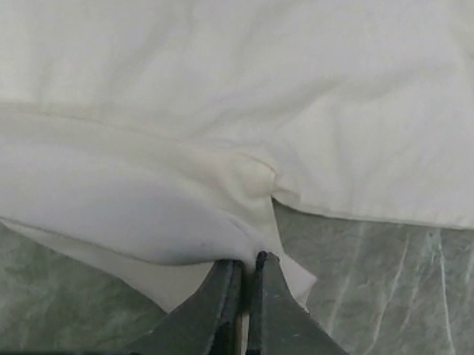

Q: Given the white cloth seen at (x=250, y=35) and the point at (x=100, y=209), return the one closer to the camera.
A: point at (x=100, y=209)
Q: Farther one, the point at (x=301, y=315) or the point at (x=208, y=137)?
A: point at (x=208, y=137)
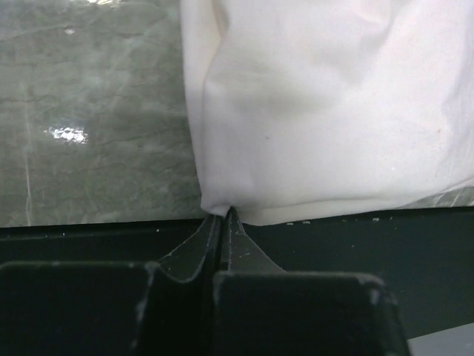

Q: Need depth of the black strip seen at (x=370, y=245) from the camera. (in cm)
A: 19.1
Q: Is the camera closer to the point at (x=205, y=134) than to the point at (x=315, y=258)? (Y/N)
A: Y
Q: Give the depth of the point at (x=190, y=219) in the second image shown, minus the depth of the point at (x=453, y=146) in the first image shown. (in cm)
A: -13.1
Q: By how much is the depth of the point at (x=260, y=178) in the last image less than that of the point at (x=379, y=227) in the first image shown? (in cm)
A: 12.4
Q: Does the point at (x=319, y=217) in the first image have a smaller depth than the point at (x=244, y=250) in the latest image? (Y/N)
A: N
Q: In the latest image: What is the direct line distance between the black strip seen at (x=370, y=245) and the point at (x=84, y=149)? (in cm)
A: 17.7
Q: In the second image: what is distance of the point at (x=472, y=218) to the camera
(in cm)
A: 21.5
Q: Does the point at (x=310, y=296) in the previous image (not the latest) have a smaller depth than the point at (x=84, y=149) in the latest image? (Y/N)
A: N
